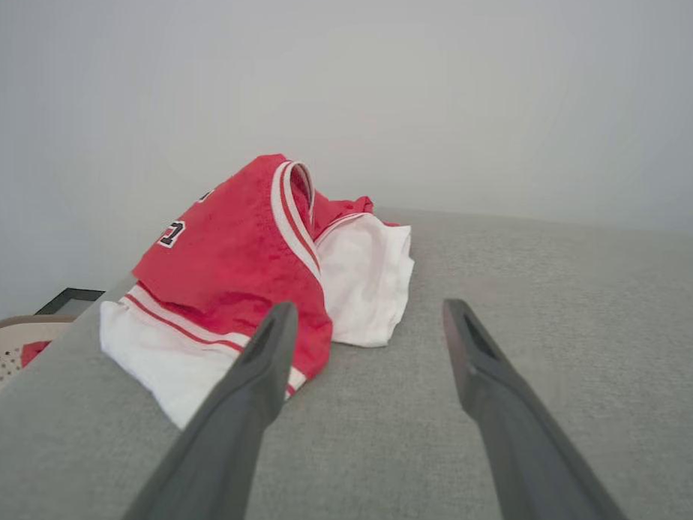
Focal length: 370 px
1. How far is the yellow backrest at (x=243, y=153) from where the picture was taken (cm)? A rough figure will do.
Not visible.
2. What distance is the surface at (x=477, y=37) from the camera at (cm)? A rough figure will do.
Roughly 49 cm.
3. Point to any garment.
(x=234, y=268)
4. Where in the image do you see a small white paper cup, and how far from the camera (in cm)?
No small white paper cup in view.
